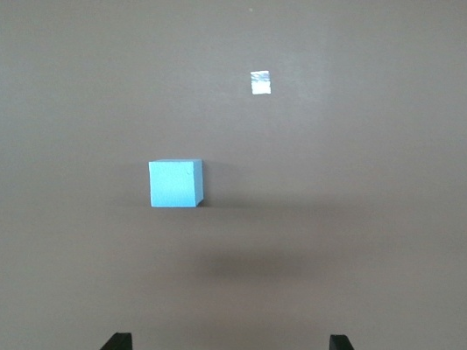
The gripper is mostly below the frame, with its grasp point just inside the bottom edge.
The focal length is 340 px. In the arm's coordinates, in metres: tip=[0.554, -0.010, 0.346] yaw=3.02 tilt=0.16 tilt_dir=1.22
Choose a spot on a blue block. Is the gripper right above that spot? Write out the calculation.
Blue block: at (175, 179)
Going straight down, the gripper lands at: (254, 197)
Offset right in the image ≈ -0.102 m
Offset up in the image ≈ 0.036 m
Image right, in the arm's axes = (cos(yaw), sin(yaw)) = (cos(3.02), sin(3.02)) = (-0.993, 0.121)
Image up, in the arm's axes = (-sin(yaw), cos(yaw)) = (-0.121, -0.993)
Move = offset right × image right + offset up × image up = -0.102 × (-0.993, 0.121) + 0.036 × (-0.121, -0.993) = (0.097, -0.048) m
Goal = tip + move = (0.554, -0.010) + (0.097, -0.048) = (0.651, -0.058) m
Distance to move = √(0.097² + (-0.048)²) = 0.108 m
Lined up (within 0.02 m)? 0.108 ≥ 0.02, so no
